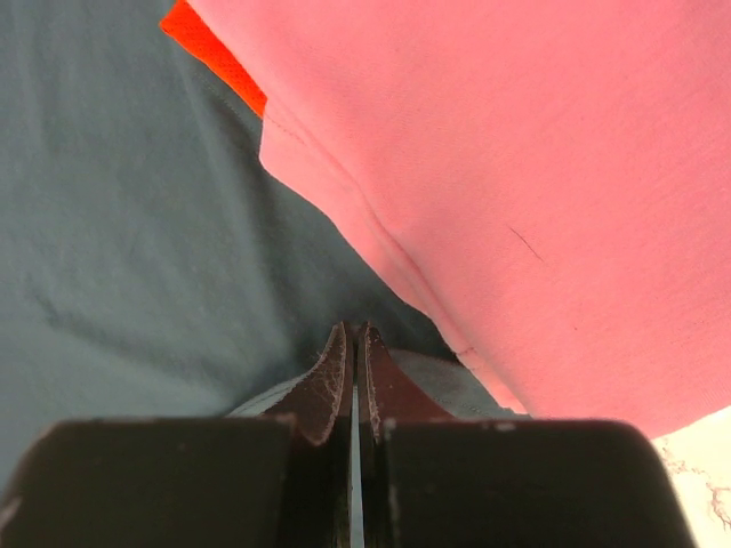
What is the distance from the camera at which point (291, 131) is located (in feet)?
0.470

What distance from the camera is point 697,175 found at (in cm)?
10.4

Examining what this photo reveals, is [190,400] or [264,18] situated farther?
[190,400]

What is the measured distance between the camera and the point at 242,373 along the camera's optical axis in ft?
0.775

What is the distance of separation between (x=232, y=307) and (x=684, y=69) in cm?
20.1

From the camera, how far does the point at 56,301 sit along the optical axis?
0.265 m

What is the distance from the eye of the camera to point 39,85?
23.6cm

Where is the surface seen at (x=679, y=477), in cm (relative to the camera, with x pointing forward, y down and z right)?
(18.4, 8.4, 13.1)

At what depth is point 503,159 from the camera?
12.0 cm

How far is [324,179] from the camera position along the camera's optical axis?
0.490 ft

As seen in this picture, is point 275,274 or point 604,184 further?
point 275,274

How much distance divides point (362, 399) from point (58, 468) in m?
0.064

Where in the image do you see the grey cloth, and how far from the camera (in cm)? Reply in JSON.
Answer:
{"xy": [115, 228], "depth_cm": 23.9}

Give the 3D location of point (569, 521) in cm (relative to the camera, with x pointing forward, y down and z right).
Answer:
(2.9, 1.6, 1.4)

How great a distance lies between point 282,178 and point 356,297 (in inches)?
2.75

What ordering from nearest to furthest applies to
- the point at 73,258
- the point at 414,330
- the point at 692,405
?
the point at 692,405 < the point at 414,330 < the point at 73,258

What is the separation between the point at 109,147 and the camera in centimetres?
22.8

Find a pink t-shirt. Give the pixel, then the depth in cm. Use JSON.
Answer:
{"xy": [514, 171], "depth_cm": 12.0}

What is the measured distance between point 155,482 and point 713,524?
0.782 feet
